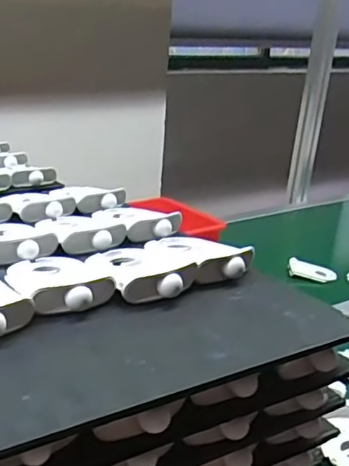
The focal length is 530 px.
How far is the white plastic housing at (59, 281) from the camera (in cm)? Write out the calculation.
Endpoints: (12, 288), (112, 277)
True size ≈ 6.7 cm
Size in the image = sqrt((112 - 12)^2 + (288 - 277)^2) = 101 px
Distance = focal length * true size / size in the image = 530 * 6.7 / 101 = 35.2 cm
